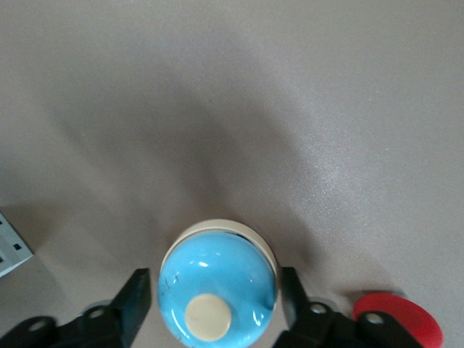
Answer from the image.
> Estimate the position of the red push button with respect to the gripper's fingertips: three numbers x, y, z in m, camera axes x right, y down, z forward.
(0.096, 0.008, -0.032)
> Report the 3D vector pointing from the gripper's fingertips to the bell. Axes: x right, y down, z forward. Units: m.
(0.004, -0.015, -0.043)
